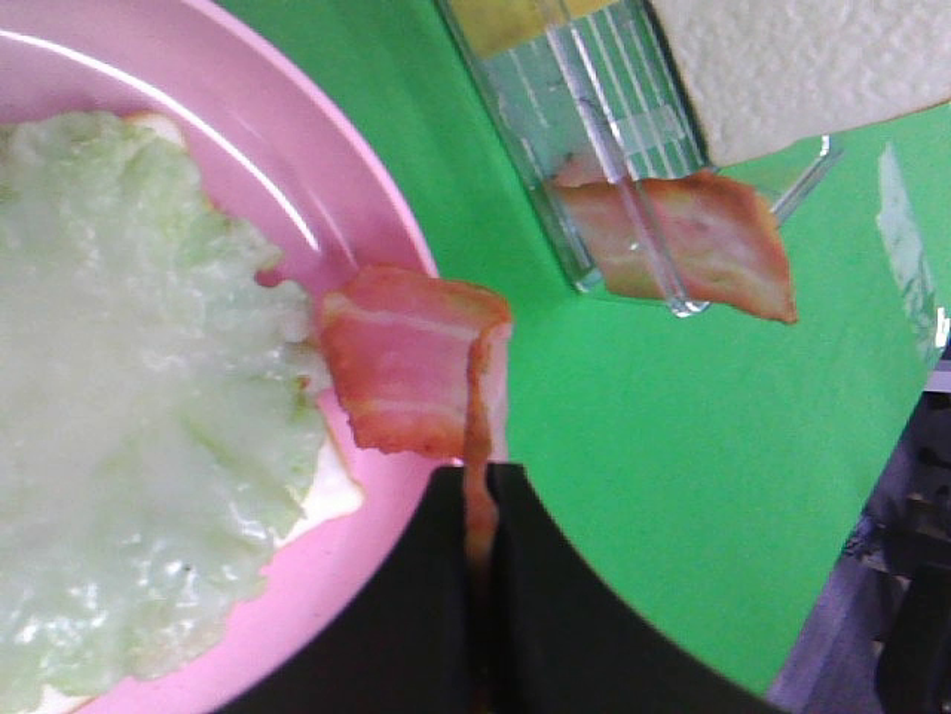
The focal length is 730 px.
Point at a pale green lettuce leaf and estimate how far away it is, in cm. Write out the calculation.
Location: (134, 415)
Endpoints: (180, 139), (180, 664)
Size in pixels = 664 - 139 = 525 px
Physical size ≈ 11.4 cm
Distance from the camera = focal length * physical size / size in pixels = 730 * 11.4 / 525 = 15.9 cm
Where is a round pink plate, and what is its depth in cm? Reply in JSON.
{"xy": [342, 195], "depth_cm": 18.9}
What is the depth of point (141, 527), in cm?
15.2
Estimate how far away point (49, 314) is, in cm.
14.4
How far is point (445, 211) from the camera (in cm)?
23.7
